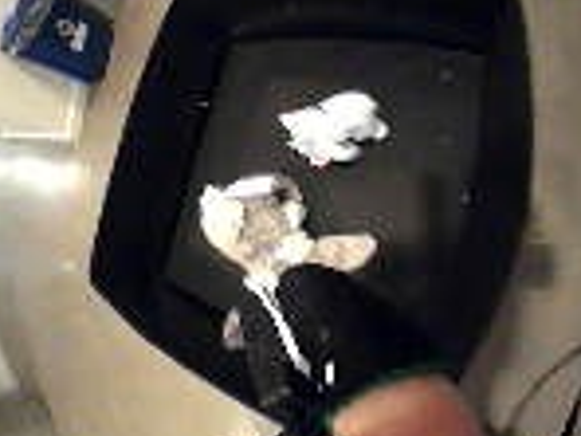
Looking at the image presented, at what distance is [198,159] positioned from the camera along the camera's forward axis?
43.2cm

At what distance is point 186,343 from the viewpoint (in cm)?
30.1

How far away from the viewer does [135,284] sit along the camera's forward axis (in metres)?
0.390

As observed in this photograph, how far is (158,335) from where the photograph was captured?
0.297 metres

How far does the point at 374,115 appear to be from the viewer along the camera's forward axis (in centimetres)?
33.4

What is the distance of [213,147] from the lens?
16.64 inches

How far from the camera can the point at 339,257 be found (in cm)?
31.3

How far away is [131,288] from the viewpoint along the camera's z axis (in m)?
0.376
